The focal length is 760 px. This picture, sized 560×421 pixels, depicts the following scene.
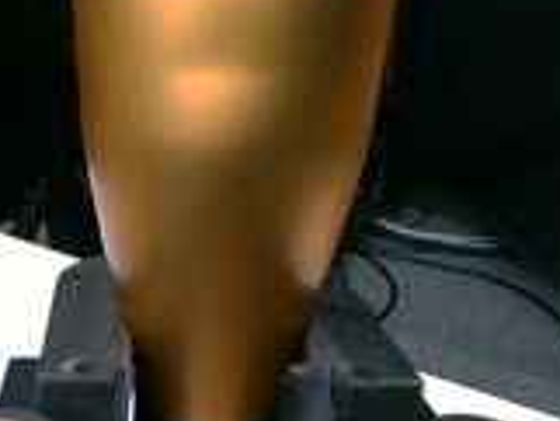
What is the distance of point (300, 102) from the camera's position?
0.219 ft

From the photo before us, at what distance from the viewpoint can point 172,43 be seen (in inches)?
2.51

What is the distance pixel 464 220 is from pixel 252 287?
1813mm

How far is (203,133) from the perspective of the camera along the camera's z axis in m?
0.07

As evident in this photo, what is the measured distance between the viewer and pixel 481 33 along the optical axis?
152.8 cm

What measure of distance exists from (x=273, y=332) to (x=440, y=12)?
1624mm

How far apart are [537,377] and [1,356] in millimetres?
1256

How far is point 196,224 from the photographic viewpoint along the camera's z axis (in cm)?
7.1

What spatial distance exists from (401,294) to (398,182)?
272 mm

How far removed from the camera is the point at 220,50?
0.209 ft

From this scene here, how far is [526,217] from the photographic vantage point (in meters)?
1.54

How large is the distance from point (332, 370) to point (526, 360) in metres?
1.52

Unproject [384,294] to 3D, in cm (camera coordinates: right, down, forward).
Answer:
(21.2, 17.9, 168.0)

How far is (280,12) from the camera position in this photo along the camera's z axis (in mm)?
63

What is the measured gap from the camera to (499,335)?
1.56 metres

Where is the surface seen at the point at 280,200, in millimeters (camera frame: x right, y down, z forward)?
(0, -1, 71)

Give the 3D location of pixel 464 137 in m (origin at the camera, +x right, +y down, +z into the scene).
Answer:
(0.360, -0.145, 1.653)

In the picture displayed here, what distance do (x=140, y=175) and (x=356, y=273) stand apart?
169.8cm
